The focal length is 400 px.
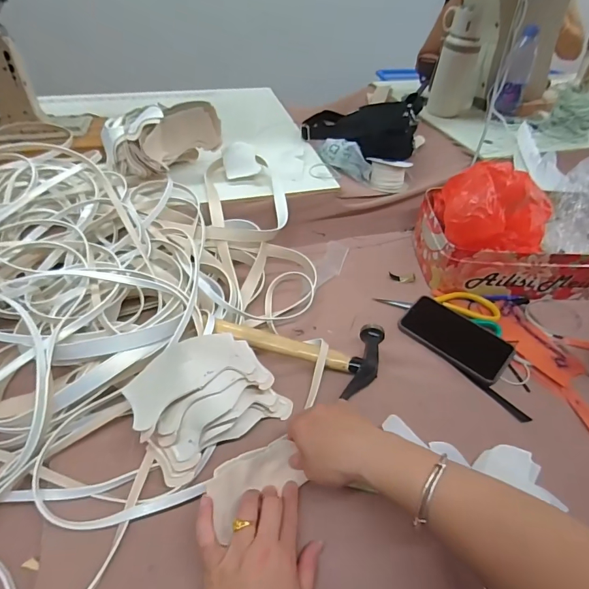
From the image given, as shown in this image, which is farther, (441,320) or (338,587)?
(441,320)

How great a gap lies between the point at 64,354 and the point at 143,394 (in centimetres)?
11.7

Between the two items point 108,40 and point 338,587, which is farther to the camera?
point 108,40

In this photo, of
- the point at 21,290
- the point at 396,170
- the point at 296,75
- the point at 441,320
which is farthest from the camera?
the point at 296,75

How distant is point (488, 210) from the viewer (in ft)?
1.929

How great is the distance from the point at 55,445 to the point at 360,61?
5.968 feet

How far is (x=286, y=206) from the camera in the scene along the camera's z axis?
0.693 meters

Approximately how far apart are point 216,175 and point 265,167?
0.088 m

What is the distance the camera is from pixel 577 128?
0.859 m

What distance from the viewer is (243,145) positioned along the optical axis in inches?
28.25

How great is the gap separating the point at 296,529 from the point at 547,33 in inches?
46.04

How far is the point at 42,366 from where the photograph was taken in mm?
436

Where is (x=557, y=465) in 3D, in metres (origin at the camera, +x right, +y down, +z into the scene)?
(0.321, 0.208, 0.489)

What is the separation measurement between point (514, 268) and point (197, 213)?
51.0 centimetres

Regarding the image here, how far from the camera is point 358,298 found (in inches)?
25.79

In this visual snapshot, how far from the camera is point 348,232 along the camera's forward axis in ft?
2.540

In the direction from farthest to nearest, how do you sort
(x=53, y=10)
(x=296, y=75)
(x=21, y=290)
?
1. (x=296, y=75)
2. (x=53, y=10)
3. (x=21, y=290)

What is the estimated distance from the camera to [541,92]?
3.314 feet

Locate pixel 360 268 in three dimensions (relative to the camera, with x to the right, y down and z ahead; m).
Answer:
(0.117, -0.046, 0.707)

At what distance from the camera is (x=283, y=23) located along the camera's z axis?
1.604m

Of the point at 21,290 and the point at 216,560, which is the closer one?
the point at 216,560

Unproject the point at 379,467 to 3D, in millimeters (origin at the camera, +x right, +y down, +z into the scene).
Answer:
(69, 139, 328)

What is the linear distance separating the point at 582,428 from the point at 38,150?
2.904ft
